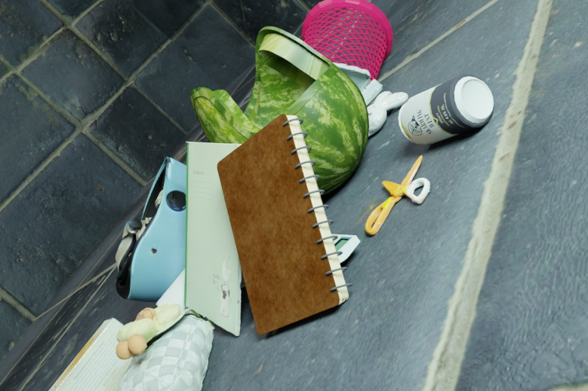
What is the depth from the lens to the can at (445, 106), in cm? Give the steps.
Edge pixels: (399, 126), (492, 95)
Physical size parallel to the image plane: about 12.0 cm
Apparent size = sqrt((492 - 399)^2 + (126 - 95)^2) = 98 px
Focal length: about 690 px
Depth = focal length * physical size / apparent size = 690 * 12.0 / 98 = 84.5 cm
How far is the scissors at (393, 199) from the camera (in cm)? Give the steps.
Edge pixels: (421, 155), (365, 232)
Physical size parallel to the image plane: about 11.4 cm
Apparent size = sqrt((421 - 365)^2 + (232 - 155)^2) = 95 px
Depth = focal length * physical size / apparent size = 690 * 11.4 / 95 = 82.8 cm
